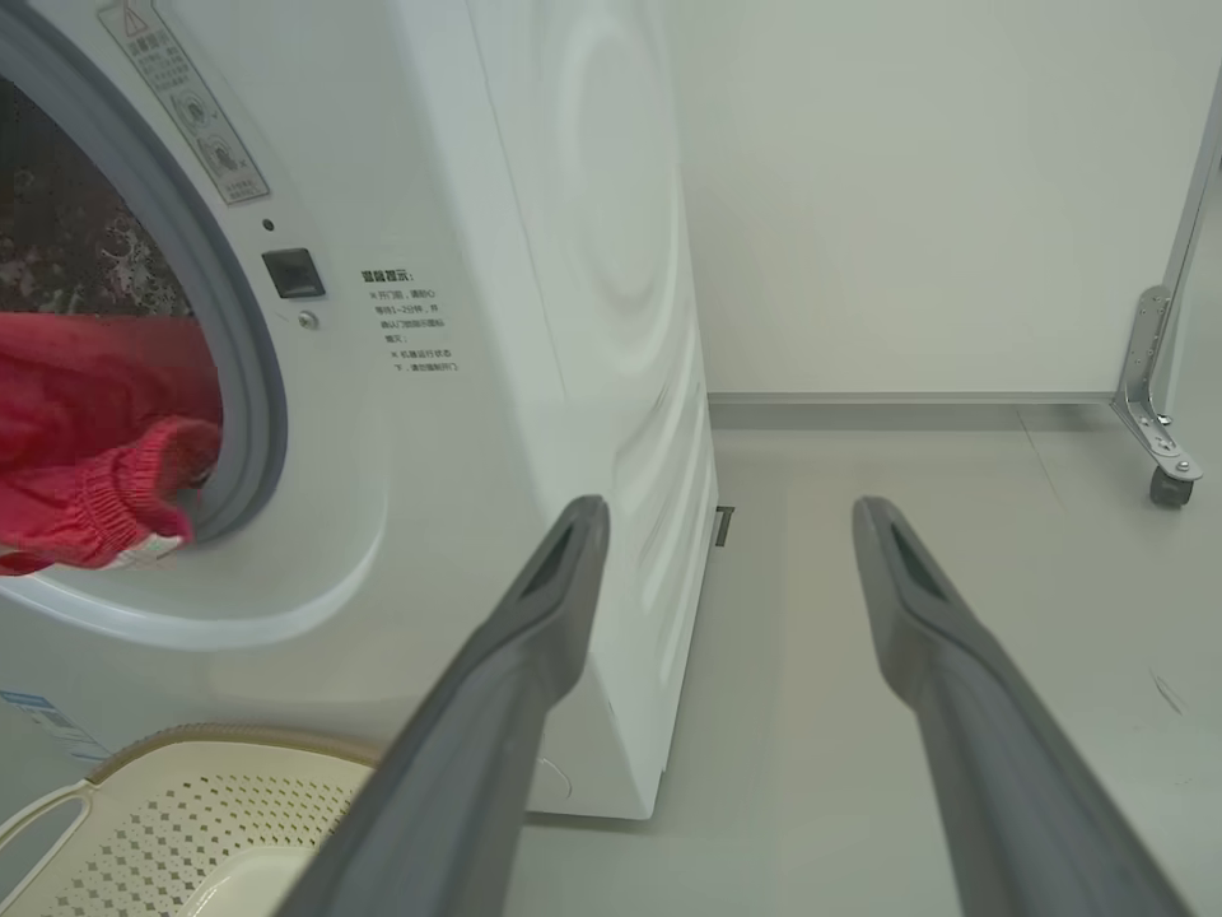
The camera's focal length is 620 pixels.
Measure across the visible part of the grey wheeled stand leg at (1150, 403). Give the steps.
Actual span ≈ 26.9 cm
Opposite edges: (1137, 315), (1167, 506)
Span in the image = √((1167 - 1137)² + (506 - 315)²) = 193 px
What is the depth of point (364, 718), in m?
0.474
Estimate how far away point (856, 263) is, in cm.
86.0
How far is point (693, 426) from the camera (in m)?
0.728
